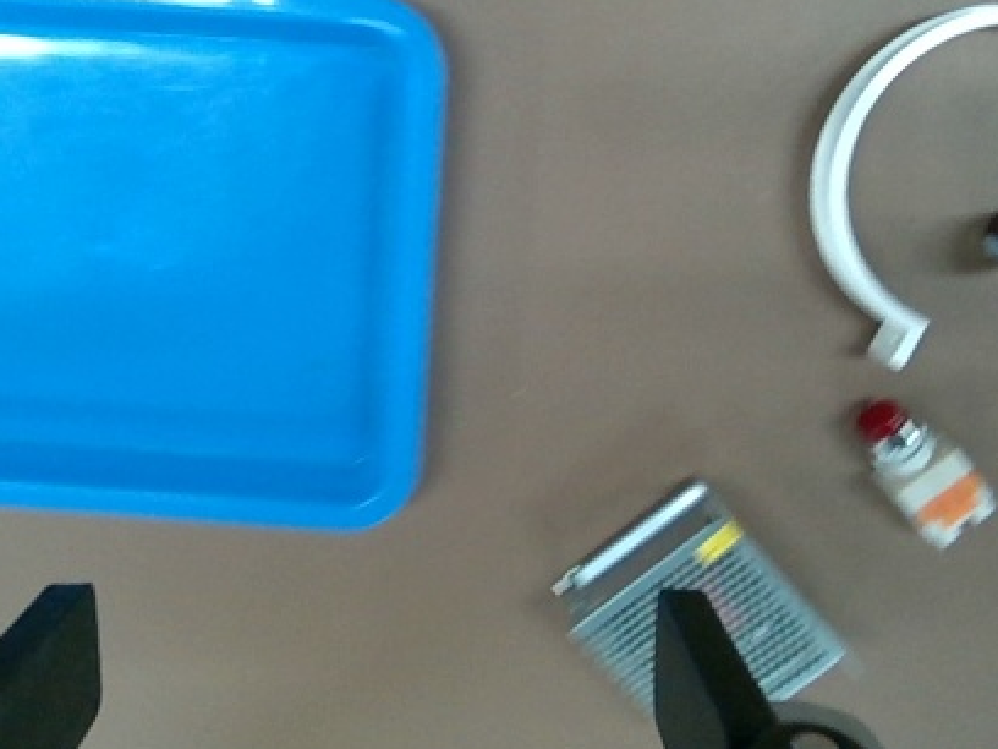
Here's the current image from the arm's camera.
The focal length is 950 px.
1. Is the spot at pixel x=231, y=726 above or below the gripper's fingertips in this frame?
below
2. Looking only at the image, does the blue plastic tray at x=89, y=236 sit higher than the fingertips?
yes
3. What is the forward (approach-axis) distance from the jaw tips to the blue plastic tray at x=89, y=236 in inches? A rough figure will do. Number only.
13
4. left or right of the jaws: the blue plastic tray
left
